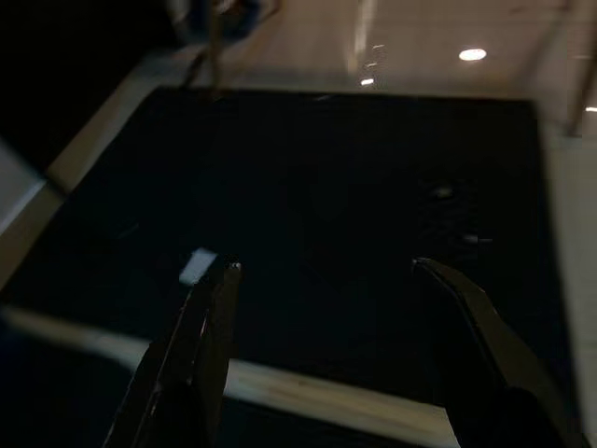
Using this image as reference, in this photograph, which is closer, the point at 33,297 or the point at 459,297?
the point at 459,297

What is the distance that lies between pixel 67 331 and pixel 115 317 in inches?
4.56

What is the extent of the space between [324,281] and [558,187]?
0.594 m

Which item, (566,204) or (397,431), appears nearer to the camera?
(397,431)

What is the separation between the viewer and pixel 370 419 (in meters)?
0.696

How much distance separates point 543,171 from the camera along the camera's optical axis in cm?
93.1

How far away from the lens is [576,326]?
28.76 inches

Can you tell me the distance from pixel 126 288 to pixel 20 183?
0.427 m

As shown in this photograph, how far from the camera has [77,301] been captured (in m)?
0.922

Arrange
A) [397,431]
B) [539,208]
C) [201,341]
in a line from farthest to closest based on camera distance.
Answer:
[539,208] → [397,431] → [201,341]

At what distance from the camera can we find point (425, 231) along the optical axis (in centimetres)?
87.4

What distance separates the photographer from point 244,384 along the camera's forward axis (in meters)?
0.769

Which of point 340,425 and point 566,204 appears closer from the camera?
point 340,425

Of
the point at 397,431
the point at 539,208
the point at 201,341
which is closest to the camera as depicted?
the point at 201,341

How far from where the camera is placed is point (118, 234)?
1012mm

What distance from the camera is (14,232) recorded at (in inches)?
39.49

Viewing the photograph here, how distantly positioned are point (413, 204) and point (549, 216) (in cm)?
29.3

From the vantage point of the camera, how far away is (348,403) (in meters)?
0.719

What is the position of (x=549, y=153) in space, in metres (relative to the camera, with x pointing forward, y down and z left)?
(0.961, -0.168, -0.622)

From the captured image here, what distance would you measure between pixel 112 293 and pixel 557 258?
0.995 m

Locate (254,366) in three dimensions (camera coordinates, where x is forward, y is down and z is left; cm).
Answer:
(78.2, 29.5, 9.3)

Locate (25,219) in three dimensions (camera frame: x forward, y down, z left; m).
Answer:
(1.025, -0.003, 0.732)

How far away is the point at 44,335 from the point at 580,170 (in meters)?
1.318
